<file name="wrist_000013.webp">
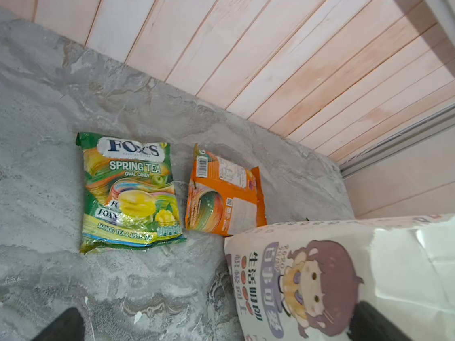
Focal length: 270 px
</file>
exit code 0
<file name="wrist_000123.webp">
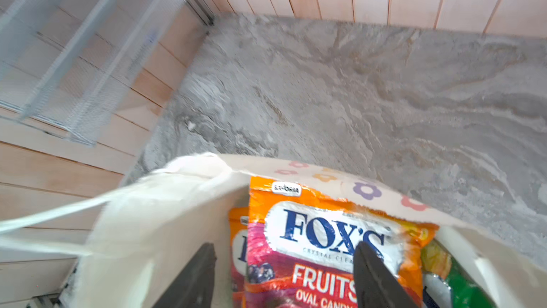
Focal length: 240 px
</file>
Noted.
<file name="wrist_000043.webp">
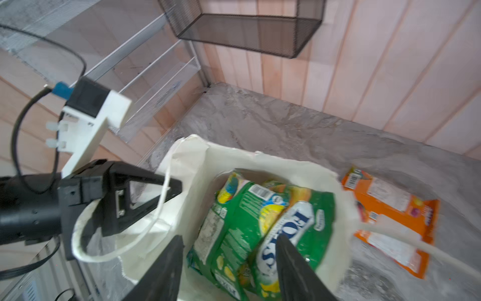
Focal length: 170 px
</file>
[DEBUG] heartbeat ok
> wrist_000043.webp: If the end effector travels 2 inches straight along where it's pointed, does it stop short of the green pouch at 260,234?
yes
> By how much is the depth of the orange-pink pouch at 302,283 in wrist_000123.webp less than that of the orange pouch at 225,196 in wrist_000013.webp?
10.8 inches
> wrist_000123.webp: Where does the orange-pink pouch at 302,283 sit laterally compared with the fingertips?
0.4 inches to the right
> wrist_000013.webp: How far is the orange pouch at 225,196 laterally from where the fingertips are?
0.5 inches to the right
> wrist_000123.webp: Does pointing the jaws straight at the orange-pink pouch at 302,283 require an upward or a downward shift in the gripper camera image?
down
